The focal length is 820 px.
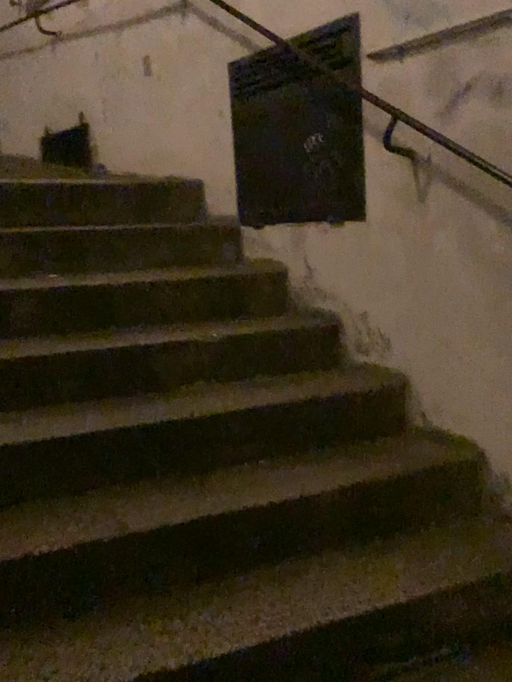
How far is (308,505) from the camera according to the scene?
2099mm

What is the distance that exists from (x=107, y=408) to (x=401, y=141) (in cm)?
115

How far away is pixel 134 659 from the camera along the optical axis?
1615 mm

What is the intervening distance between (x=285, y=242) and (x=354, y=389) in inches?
28.2

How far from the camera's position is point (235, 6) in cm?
310

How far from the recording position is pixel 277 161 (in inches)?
117

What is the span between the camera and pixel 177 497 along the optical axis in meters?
2.04

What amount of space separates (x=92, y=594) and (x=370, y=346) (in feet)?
4.03

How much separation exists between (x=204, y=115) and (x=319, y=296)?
3.40 ft

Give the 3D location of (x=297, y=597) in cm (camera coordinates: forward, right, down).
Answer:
(184, 9, 57)

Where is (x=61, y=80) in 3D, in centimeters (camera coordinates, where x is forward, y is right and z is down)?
(475, -113, -152)

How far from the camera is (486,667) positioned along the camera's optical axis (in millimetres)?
1824

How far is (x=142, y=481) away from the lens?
2.13 metres

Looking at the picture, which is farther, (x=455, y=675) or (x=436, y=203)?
(x=436, y=203)

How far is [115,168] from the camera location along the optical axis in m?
4.11

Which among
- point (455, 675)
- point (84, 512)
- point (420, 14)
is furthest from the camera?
point (420, 14)

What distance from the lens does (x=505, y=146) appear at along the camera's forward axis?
210 cm

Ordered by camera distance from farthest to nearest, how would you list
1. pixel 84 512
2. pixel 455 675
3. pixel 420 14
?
pixel 420 14
pixel 84 512
pixel 455 675

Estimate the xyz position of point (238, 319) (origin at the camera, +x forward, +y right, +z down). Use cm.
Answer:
(285, -6, -7)

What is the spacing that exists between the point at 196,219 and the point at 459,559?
1851 millimetres

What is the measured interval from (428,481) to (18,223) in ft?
5.80

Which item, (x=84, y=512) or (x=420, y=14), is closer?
(x=84, y=512)
